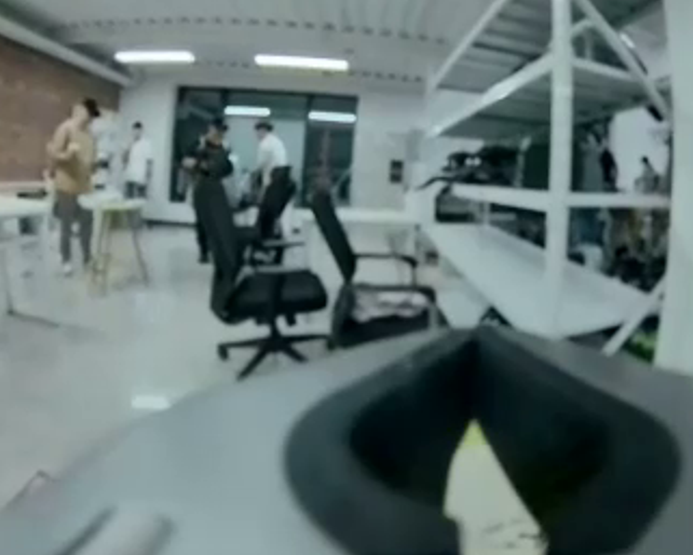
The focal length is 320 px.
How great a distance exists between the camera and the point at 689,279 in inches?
25.18

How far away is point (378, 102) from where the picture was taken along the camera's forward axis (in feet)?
14.99

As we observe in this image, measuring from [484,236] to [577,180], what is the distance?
1.32 meters

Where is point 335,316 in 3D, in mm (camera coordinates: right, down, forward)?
(-44, 153, 1377)

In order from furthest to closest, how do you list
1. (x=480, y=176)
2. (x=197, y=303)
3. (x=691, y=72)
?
(x=197, y=303)
(x=480, y=176)
(x=691, y=72)

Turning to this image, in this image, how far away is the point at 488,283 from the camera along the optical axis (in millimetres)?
1339

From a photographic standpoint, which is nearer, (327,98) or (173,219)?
(327,98)

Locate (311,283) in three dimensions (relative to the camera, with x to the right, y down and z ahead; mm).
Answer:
(-184, 36, 1866)

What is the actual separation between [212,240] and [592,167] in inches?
65.42

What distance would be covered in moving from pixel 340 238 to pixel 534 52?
4.932 ft

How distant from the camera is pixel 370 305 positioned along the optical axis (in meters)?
1.47

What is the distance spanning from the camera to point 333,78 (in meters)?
4.54

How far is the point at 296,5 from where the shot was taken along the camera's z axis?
9.376 ft

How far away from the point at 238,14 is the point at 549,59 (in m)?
4.03

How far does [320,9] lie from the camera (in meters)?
2.90

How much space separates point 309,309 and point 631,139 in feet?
24.46

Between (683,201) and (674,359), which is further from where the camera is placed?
(674,359)

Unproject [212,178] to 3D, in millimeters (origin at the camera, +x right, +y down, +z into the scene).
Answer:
(-679, -449, 1617)

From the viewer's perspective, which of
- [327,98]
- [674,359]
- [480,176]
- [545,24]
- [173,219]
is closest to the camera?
[674,359]

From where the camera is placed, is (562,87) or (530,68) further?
(530,68)

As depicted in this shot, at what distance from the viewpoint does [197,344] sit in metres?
2.20

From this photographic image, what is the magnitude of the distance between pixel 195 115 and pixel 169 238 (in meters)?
2.03

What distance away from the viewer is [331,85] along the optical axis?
15.014 ft
